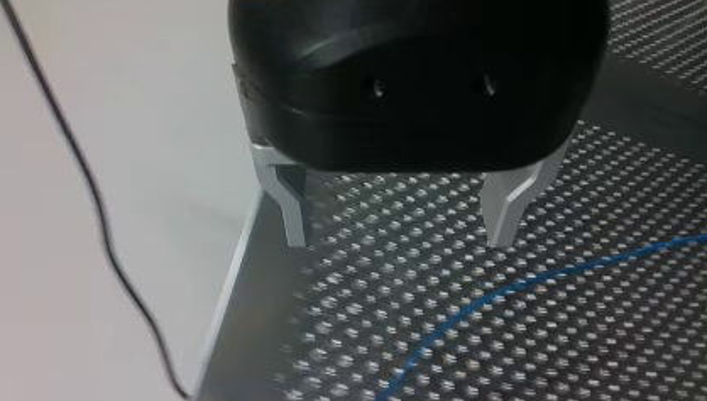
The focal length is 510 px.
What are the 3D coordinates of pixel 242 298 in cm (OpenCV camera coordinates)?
(-7.9, 7.0, 36.7)

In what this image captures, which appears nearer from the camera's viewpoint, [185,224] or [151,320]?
[151,320]

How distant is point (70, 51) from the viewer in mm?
436

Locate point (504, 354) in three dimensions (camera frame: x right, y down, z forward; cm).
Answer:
(12.1, 12.3, 40.6)

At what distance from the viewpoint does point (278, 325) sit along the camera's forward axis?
36.5 cm

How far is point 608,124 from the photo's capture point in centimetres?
57.4

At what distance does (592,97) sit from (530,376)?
1.124 ft

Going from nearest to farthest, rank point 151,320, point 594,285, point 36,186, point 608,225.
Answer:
1. point 151,320
2. point 36,186
3. point 594,285
4. point 608,225

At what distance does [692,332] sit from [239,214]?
42.9cm

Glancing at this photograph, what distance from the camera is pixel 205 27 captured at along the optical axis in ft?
1.648

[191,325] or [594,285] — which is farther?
[594,285]

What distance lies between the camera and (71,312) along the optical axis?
337 millimetres

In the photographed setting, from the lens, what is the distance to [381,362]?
373mm

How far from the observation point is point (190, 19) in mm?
503

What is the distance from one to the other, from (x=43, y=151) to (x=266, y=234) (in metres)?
0.174

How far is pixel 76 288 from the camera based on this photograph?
0.345 metres

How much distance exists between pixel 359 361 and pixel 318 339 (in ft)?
0.110
